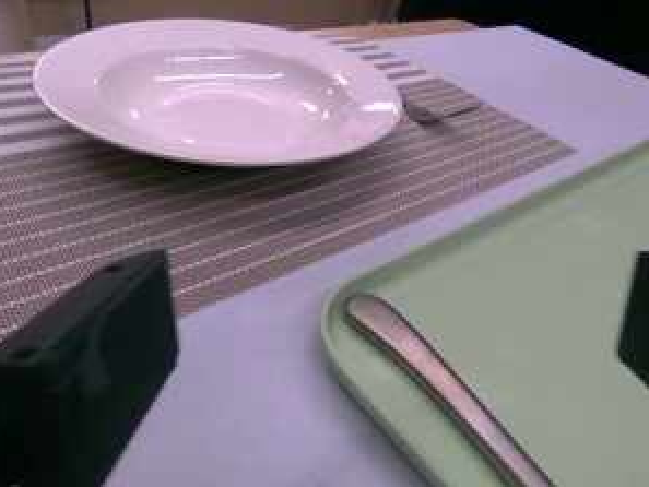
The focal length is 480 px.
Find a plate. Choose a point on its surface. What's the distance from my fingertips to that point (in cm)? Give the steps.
Where the fingertips would meet: pixel (389, 270), depth ≈ 11.2 cm
Plate: pixel (206, 92), depth ≈ 33.1 cm
Ahead = object depth - fingertip depth = 33.1 - 11.2 = 21.9 cm
Right of the fingertips ≈ -10.8 cm
Down from the fingertips ≈ -12.1 cm
Straight-line distance = √(ahead² + right² + down²) = √(21.9² + (-10.8)² + (-12.1)²) = 27.3 cm
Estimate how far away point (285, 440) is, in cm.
15.9
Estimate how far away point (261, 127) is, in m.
0.307
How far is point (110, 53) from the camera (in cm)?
30.3
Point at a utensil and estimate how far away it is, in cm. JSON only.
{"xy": [374, 319], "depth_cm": 19.3}
